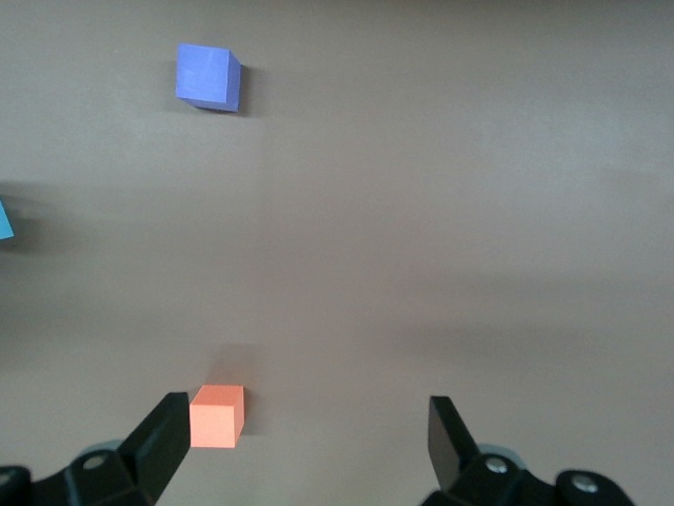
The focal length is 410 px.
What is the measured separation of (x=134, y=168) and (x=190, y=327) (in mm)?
233

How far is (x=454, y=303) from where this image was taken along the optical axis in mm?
585

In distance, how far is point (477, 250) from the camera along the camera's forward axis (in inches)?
22.49

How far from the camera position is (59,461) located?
62.0 centimetres

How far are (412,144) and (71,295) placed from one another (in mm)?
522

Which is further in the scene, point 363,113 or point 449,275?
point 449,275

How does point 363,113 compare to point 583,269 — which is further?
point 583,269

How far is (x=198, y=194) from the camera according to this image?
1.810 feet

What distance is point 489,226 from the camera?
56.5cm

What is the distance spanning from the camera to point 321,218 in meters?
0.560

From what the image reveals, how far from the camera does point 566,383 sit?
610mm

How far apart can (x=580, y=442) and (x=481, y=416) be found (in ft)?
0.542

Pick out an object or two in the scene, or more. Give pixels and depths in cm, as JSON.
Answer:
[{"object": "blue block", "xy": [4, 221], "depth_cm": 53.7}, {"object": "purple block", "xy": [207, 77], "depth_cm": 47.0}, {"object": "orange block", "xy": [217, 416], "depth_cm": 54.9}]

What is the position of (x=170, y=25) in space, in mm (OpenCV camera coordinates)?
(-215, -290, 513)

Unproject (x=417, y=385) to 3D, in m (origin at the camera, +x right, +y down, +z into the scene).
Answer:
(0.116, 0.195, 0.607)

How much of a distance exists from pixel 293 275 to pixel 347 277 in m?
0.076

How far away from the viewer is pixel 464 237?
1.864 ft
